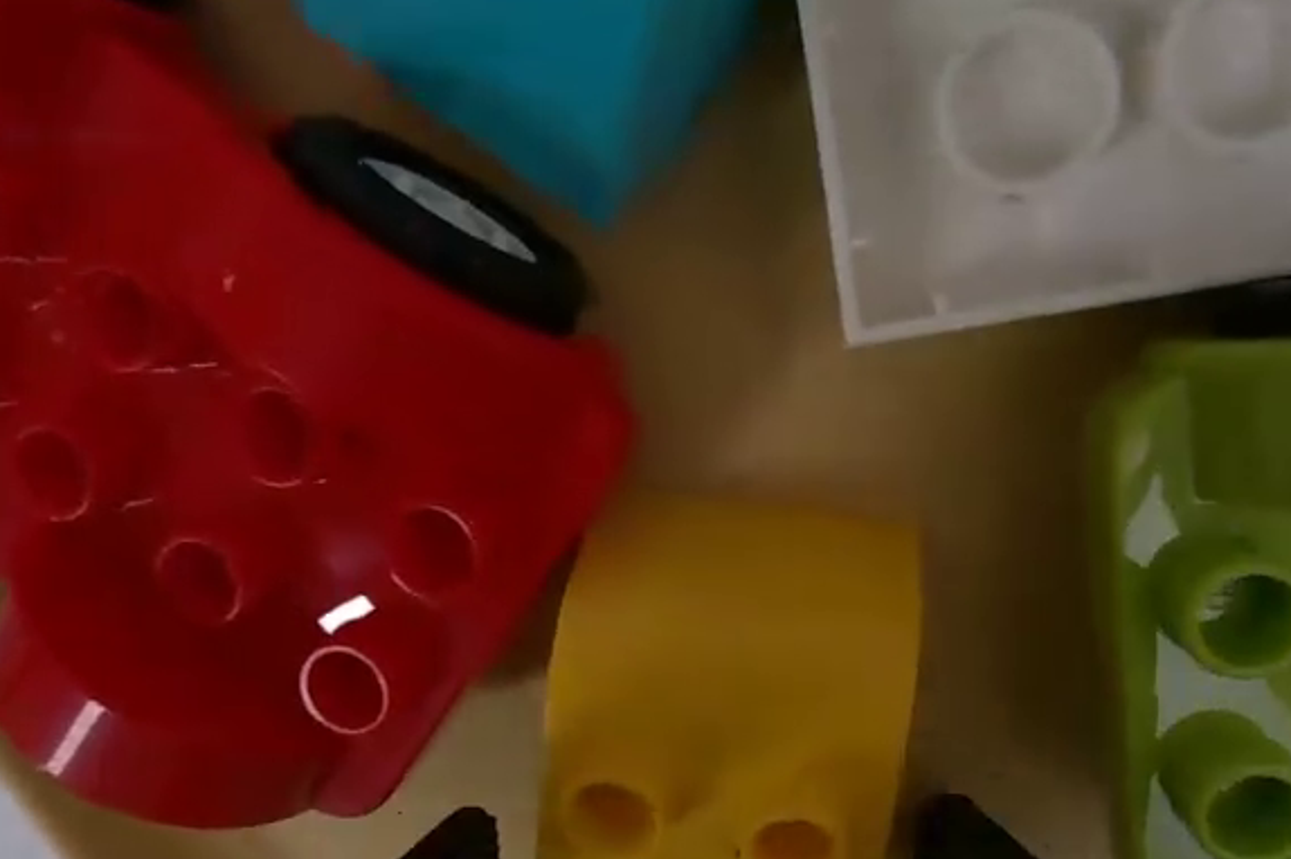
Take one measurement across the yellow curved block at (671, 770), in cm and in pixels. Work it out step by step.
Physical size ≈ 3.1 cm
Opposite edges: (546, 754), (896, 800)
Apparent size = √((896 - 546)² + (800 - 754)²) = 353 px
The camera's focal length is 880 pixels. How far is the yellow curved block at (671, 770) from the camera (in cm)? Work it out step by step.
Depth = focal length · physical size / apparent size = 880 · 3.1 / 353 = 7.7 cm
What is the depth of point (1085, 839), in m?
0.09
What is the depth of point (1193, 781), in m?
0.07
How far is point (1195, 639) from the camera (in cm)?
6.6
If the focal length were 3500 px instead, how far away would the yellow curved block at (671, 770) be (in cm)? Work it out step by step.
Depth = focal length · physical size / apparent size = 3500 · 3.1 / 353 = 30.7 cm
